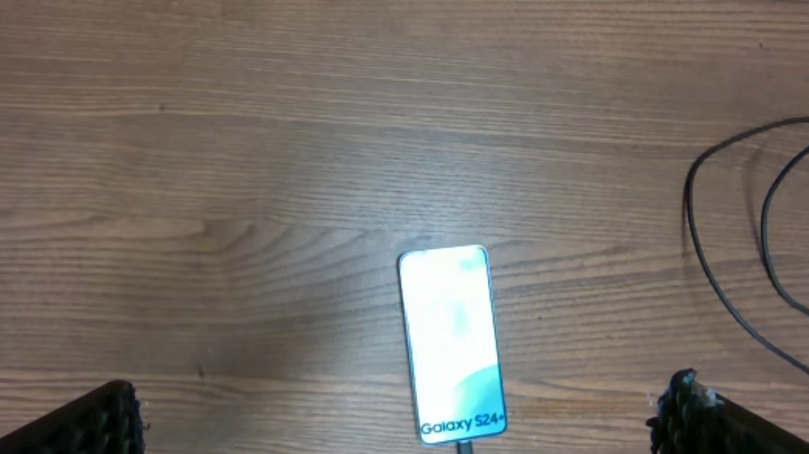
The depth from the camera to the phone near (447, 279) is 42.1 cm.
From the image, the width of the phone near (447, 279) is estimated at 7.4 cm.
